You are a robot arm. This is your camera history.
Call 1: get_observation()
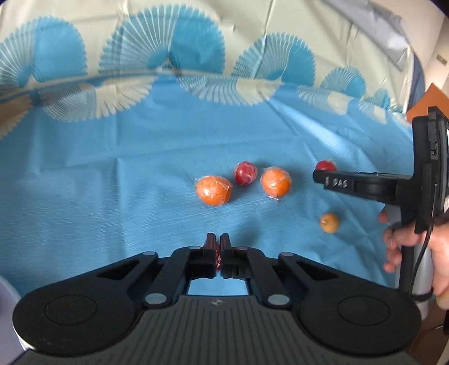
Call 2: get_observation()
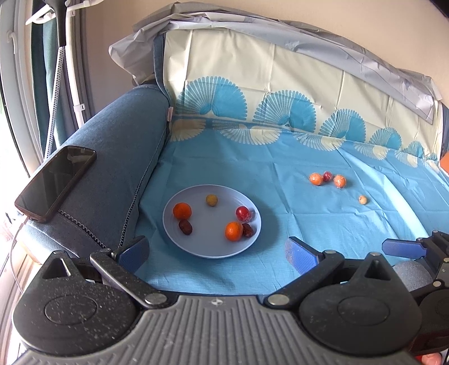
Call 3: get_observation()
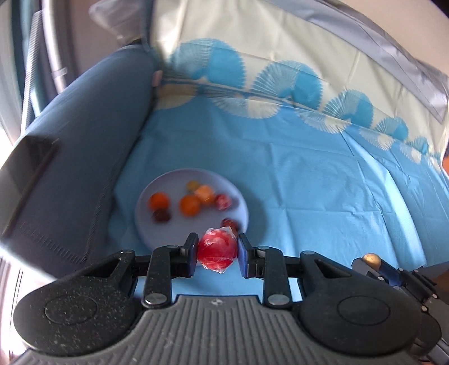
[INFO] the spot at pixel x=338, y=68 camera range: 0.573 m
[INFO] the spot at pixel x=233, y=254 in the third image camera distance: 0.135 m
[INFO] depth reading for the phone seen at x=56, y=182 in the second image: 0.239 m
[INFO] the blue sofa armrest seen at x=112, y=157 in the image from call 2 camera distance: 0.352 m
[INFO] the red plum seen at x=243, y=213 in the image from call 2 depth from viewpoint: 0.426 m
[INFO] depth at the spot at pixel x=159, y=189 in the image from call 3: 0.387 m
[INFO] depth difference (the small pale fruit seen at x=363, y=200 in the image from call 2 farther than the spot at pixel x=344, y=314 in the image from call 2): 0.457 m
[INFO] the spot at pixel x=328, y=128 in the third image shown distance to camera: 0.664 m
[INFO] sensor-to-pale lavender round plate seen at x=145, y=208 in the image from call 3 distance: 0.354 m
